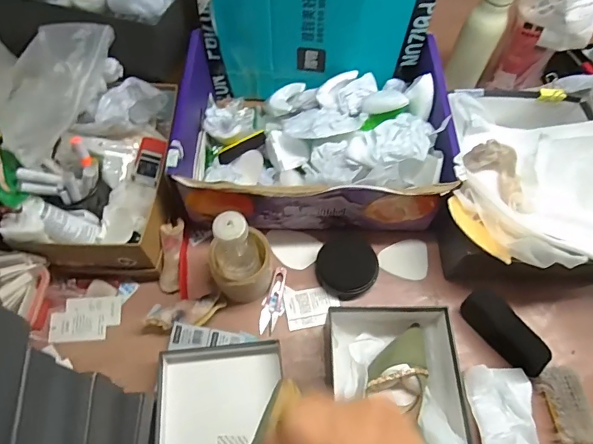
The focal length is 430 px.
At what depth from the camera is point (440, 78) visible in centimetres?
65.0

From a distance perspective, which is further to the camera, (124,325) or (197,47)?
(197,47)

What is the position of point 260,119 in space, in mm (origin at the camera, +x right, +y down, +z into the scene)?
(-65, -187, 784)

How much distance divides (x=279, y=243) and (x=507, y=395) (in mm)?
382

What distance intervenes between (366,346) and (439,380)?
0.337 feet

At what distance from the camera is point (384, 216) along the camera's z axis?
2.169 feet

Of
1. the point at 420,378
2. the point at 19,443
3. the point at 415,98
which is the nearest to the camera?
the point at 19,443

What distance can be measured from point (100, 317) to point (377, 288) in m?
0.416

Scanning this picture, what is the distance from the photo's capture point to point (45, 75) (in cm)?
63.5

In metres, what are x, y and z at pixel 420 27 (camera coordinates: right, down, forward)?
(0.194, -0.306, 0.677)

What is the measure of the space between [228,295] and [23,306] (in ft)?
0.881

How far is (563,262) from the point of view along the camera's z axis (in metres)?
0.550

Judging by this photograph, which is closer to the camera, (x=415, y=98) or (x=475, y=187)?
(x=475, y=187)

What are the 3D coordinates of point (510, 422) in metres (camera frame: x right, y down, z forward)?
(0.278, 0.260, 0.562)

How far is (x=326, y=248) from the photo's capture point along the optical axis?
0.667 metres

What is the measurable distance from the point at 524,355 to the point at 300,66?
0.562 m

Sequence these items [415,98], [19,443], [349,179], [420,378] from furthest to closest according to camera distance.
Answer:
[415,98] → [349,179] → [420,378] → [19,443]

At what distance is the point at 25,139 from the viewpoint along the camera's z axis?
1.860ft

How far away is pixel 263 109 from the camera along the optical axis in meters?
0.810

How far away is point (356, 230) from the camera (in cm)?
67.7

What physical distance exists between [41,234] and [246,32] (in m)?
0.433

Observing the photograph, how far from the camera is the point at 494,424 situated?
22.09 inches
